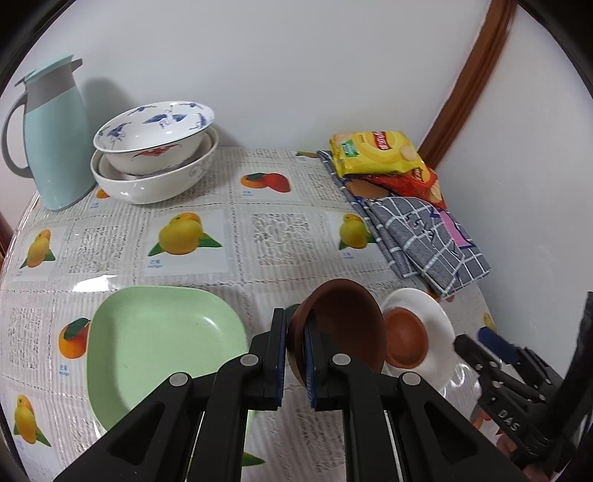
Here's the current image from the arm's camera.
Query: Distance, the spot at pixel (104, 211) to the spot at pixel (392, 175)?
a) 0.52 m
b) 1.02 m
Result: a
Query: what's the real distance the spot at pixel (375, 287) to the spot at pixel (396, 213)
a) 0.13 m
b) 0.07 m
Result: a
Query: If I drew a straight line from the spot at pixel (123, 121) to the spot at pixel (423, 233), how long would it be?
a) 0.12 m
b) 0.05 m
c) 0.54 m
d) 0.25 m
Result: c
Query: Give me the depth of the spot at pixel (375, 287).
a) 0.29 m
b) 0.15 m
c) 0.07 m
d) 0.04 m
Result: a
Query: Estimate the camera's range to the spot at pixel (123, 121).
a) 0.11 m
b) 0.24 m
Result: b
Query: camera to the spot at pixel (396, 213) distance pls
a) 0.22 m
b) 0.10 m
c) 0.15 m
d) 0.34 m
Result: d
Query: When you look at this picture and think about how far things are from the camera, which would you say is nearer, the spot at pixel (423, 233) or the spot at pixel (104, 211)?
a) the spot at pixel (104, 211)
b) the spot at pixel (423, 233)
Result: a
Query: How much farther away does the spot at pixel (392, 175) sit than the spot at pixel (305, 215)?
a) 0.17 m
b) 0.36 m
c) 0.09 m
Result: c
